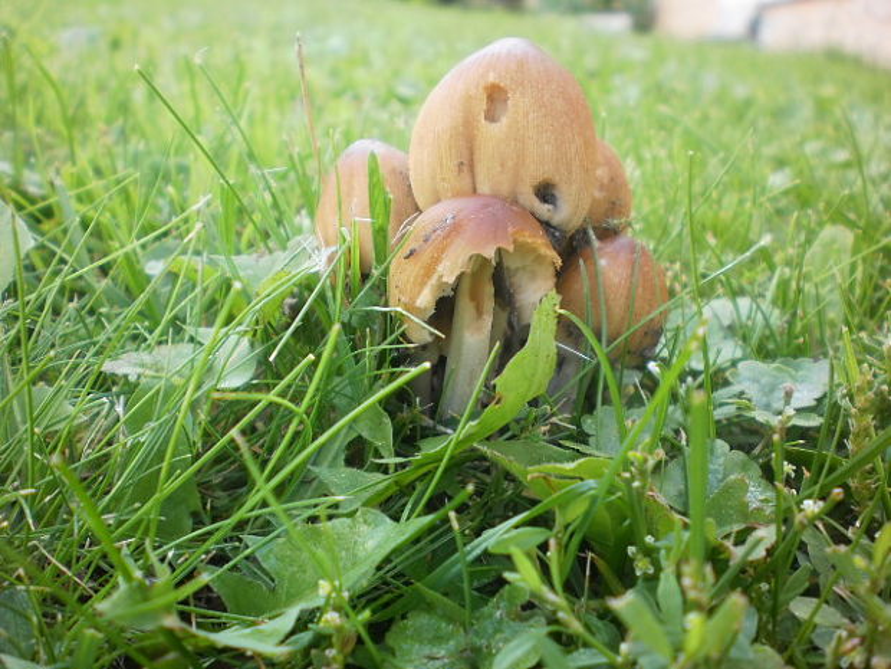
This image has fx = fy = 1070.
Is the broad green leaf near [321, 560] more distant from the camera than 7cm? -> yes
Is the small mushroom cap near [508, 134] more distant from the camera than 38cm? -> no
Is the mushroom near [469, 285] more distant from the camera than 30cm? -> no
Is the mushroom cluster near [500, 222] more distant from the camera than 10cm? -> yes
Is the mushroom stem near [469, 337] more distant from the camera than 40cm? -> no
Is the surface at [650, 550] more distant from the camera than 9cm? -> yes
